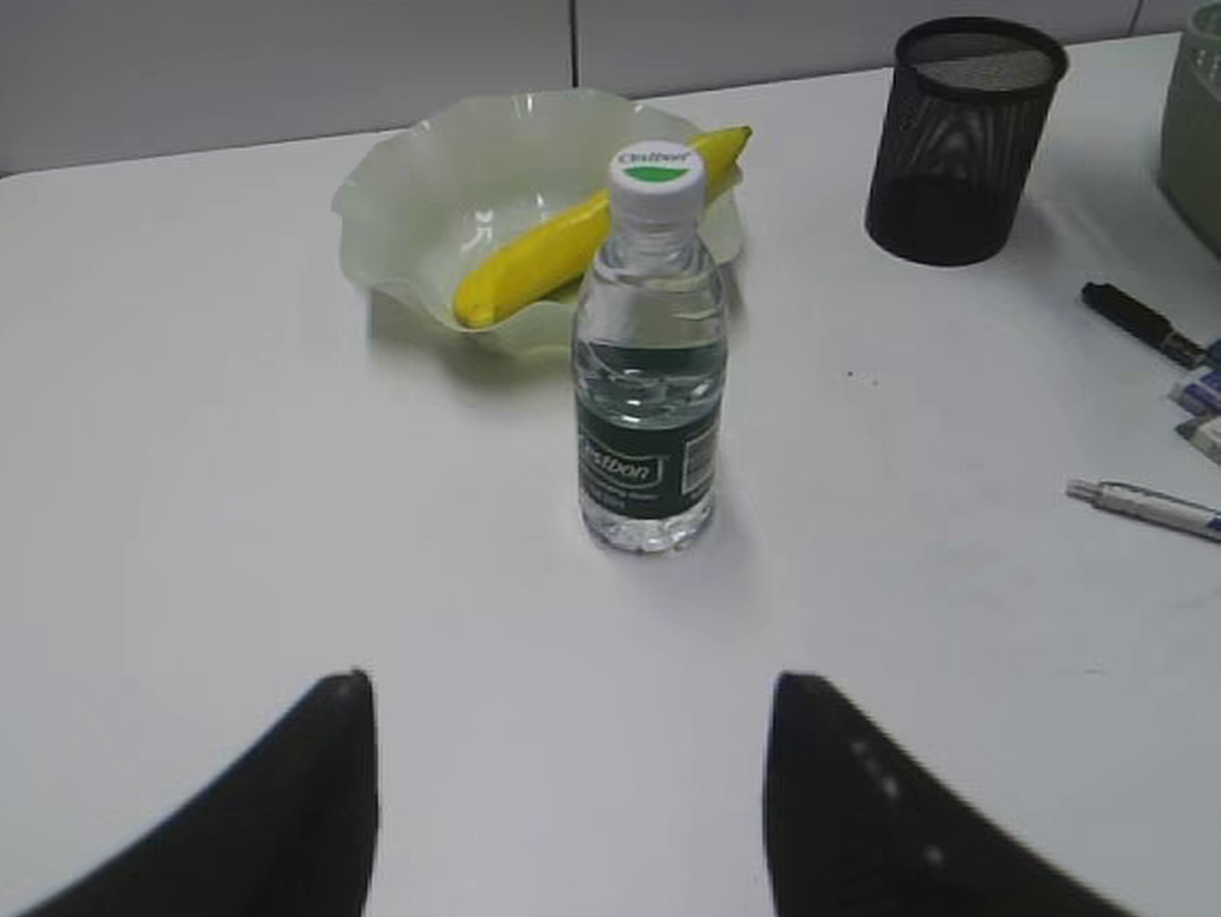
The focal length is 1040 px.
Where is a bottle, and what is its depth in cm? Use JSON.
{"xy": [651, 326], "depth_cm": 35.6}
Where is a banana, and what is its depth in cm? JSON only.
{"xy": [556, 252], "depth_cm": 53.9}
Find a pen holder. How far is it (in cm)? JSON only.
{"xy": [1190, 136], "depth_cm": 56.1}
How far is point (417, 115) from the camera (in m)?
0.71
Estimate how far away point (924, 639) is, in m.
0.41
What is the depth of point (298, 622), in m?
0.42
